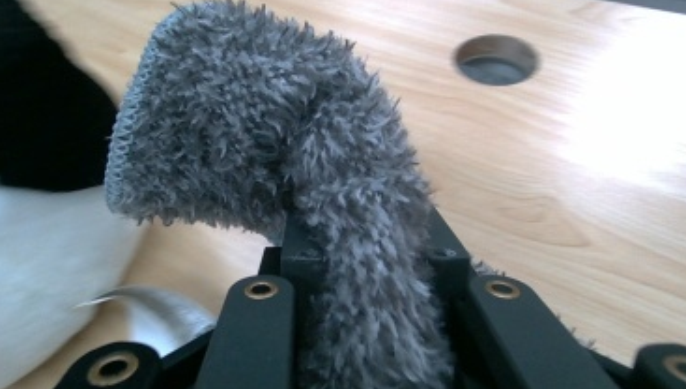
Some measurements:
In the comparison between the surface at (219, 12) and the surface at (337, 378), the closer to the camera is the surface at (337, 378).
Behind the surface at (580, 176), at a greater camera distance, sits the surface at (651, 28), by 56 millimeters.
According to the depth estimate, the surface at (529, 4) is 283 millimeters from the camera.
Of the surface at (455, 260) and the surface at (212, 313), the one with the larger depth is the surface at (212, 313).
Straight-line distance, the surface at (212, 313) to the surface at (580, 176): 183 millimeters.
